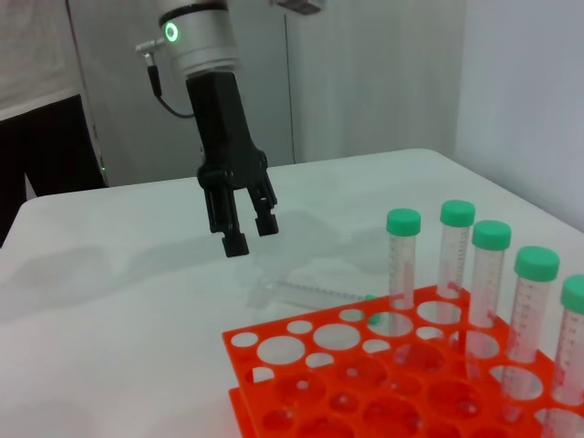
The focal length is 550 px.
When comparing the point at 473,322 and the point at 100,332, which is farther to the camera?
the point at 100,332

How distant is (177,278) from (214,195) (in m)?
0.137

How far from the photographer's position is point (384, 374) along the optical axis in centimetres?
33.5

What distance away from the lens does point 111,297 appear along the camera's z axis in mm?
516

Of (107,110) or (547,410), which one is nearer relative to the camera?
(547,410)

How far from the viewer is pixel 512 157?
0.736 meters

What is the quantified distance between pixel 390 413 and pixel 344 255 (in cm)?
27.9

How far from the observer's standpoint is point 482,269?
343mm

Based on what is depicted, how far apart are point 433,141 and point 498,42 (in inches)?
9.41

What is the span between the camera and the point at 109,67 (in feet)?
6.424

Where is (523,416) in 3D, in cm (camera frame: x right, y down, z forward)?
(12.1, 10.5, 29.9)

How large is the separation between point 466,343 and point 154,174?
75.07 inches

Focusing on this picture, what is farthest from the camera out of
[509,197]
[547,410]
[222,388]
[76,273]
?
[509,197]

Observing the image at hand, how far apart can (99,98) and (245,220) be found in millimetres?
1549

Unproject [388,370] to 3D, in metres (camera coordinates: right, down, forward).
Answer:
(0.053, 0.089, 0.330)

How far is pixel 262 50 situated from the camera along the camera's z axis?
1878 mm

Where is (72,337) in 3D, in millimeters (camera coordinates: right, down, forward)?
(-188, 97, 464)

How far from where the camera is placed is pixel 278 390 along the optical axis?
1.064ft

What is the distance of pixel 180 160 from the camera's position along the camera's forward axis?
2105mm

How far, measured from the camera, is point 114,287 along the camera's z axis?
1.750 feet

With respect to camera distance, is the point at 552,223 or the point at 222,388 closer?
the point at 222,388

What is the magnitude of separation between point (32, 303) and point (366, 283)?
0.310m

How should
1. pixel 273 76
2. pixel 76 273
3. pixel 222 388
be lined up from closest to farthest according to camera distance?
pixel 222 388 < pixel 76 273 < pixel 273 76
